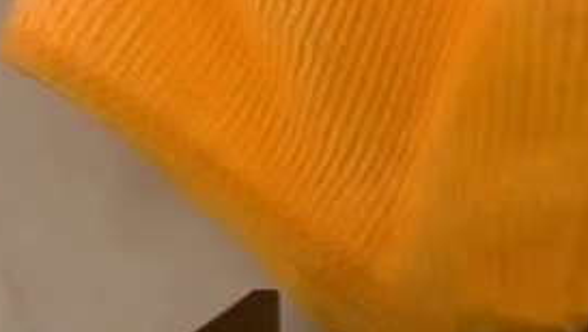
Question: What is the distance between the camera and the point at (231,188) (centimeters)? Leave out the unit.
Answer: 10.9

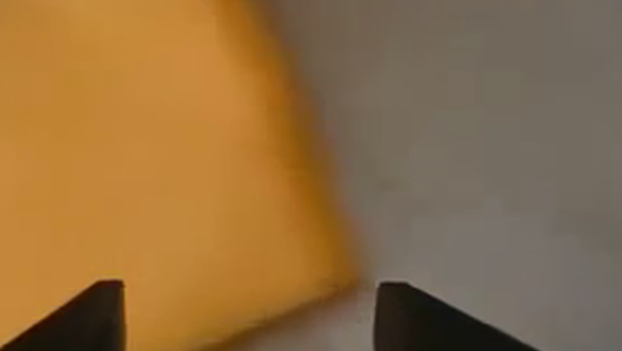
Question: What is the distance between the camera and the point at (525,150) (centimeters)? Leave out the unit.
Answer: 13.4

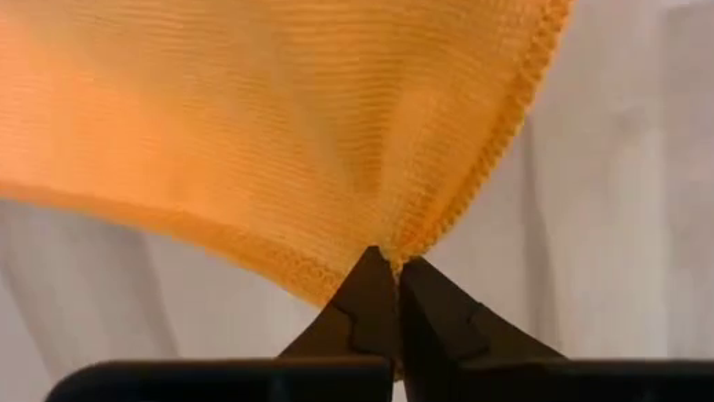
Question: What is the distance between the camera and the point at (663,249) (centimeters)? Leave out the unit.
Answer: 17.5

